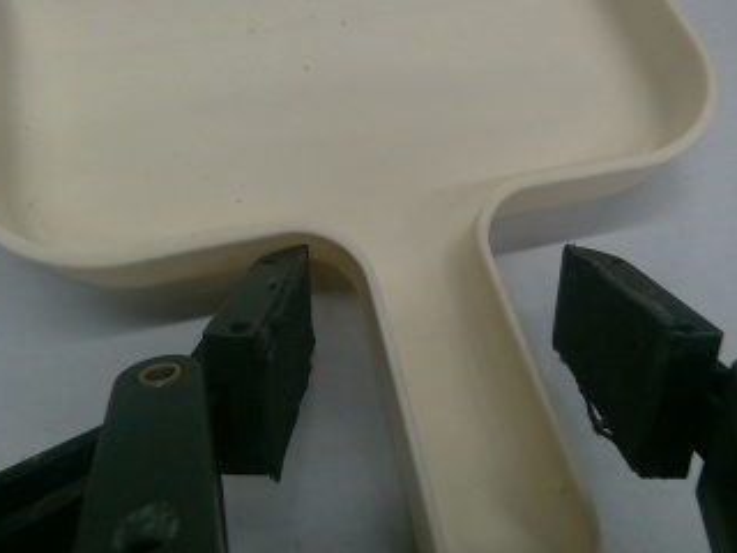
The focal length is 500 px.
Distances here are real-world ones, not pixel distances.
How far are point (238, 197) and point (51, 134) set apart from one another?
52 millimetres

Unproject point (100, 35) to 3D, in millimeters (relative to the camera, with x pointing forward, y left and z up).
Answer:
(140, 75, 67)

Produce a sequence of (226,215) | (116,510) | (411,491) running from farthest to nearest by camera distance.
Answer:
(226,215) > (411,491) > (116,510)

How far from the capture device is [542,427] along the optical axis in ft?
0.33

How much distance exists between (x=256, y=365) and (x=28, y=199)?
92 mm

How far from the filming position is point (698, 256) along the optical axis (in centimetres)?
12.3

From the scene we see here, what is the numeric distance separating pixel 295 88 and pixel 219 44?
26 millimetres

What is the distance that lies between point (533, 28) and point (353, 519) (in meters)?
0.14

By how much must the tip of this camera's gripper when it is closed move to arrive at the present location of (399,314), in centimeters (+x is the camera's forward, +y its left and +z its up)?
(0.2, 0.6, -0.7)

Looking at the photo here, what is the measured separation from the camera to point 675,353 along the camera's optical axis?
66 millimetres

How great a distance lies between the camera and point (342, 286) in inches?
4.55

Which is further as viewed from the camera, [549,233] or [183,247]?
[549,233]

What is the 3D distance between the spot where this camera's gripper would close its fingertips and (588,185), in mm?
44

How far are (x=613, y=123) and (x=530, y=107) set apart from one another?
24mm

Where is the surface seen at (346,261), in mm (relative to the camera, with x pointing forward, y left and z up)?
(97, 4, 3)

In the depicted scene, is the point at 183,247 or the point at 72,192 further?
the point at 72,192

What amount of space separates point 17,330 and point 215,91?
75mm

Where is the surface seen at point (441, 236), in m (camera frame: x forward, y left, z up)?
(0.121, -0.018, 0.010)

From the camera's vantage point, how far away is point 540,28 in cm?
14.8

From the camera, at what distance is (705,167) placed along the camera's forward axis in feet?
0.44

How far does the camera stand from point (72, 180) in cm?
12.3

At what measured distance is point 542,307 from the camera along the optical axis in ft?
0.38

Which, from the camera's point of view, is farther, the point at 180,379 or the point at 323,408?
the point at 323,408

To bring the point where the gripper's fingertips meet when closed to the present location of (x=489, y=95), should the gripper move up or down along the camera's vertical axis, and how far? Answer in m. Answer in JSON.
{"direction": "up", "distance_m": 0.052}

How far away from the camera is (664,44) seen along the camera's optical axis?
5.14 inches

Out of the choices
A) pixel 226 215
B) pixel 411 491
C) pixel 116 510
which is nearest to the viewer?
pixel 116 510

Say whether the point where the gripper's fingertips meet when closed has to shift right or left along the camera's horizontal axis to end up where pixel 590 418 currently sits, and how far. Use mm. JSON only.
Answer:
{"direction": "right", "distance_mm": 35}
